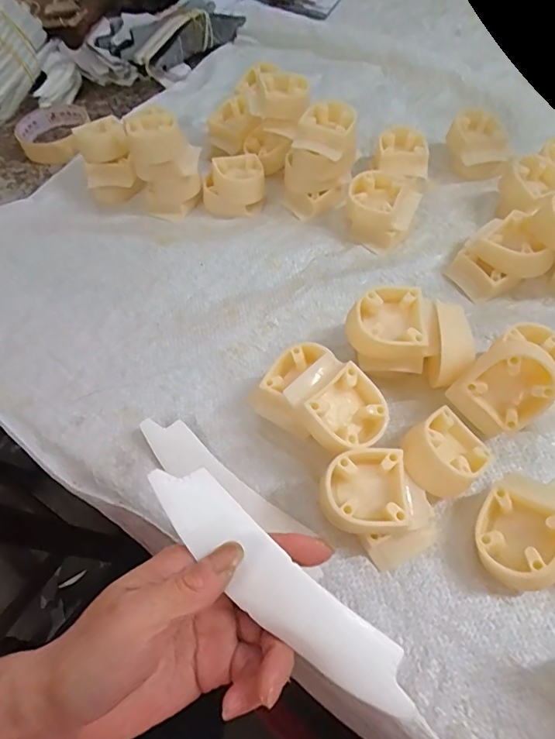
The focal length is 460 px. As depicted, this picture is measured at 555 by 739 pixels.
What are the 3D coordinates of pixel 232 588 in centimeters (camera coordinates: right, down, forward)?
(-2.1, 10.4, 21.6)

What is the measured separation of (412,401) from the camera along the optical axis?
33.8cm

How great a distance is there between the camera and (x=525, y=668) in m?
0.248

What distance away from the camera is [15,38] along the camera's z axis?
620 mm

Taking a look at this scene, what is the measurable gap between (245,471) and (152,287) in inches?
7.63

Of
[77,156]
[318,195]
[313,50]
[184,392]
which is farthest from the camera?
[313,50]

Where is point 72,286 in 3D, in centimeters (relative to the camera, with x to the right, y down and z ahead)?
(-18.9, -7.7, 42.1)

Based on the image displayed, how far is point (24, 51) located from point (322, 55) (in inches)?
15.77

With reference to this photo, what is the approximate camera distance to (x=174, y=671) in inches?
8.74

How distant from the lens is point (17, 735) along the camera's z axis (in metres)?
0.201

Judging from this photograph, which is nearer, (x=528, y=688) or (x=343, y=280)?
(x=528, y=688)

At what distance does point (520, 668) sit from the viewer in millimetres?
248

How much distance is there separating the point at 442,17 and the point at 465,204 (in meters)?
0.402

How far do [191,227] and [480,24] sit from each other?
0.529m

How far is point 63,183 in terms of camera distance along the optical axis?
502 millimetres

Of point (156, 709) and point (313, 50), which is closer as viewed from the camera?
point (156, 709)

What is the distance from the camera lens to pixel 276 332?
1.230 ft

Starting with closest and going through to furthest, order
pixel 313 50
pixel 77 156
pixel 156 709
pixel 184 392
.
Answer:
1. pixel 156 709
2. pixel 184 392
3. pixel 77 156
4. pixel 313 50

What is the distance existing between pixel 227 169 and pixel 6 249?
0.229 meters

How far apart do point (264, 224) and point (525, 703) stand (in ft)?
1.318

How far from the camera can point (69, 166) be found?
0.520 meters

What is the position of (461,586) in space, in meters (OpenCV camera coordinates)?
(0.109, 0.129, 0.271)

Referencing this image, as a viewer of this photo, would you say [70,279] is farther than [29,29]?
No
